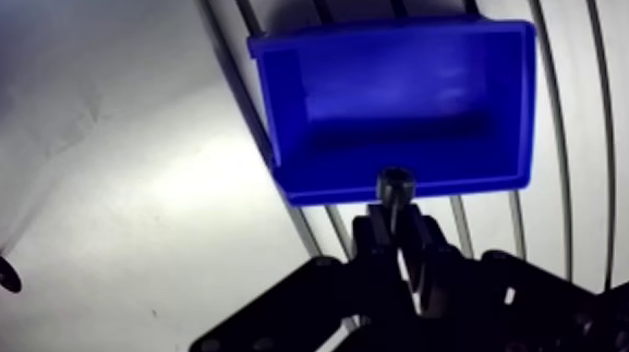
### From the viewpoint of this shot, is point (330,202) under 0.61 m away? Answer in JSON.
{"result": true}

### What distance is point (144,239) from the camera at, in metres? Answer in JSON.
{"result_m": 0.363}

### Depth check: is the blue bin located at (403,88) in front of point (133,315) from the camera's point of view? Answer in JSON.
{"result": true}

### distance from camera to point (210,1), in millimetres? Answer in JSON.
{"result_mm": 277}

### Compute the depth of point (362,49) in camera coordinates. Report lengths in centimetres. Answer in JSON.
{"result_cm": 28.2}

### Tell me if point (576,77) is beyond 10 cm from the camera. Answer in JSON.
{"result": true}

